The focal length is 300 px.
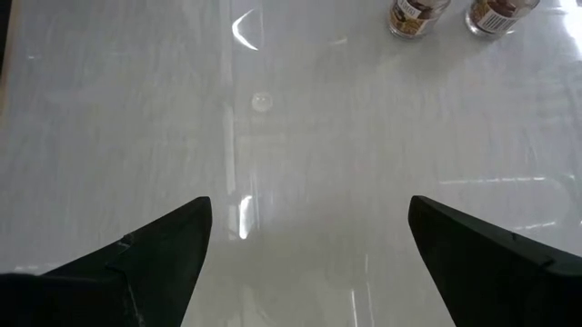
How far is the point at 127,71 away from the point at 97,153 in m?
0.074

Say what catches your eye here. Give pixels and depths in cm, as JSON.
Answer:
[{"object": "glossy tabletop", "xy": [300, 136], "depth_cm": 24.0}]

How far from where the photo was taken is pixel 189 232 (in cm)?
8.5

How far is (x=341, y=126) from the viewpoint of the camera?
24.3cm

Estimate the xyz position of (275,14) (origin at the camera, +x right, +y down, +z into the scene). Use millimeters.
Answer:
(-14, -134, 268)

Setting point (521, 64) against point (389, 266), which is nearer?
point (389, 266)

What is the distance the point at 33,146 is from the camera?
0.232 meters

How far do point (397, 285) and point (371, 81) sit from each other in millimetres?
165

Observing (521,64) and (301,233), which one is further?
(521,64)

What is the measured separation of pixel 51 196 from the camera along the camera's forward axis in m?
0.224

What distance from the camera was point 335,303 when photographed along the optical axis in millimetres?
212

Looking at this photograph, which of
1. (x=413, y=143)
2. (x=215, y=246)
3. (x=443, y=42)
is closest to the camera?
(x=215, y=246)

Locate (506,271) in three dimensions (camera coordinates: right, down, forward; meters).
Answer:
(0.050, 0.025, 0.068)

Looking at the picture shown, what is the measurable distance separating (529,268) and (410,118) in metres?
0.200

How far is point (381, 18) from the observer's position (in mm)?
270

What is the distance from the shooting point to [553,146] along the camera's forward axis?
24.5 centimetres

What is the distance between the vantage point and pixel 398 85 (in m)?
0.254

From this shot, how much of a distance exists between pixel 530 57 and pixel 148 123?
33.8 cm
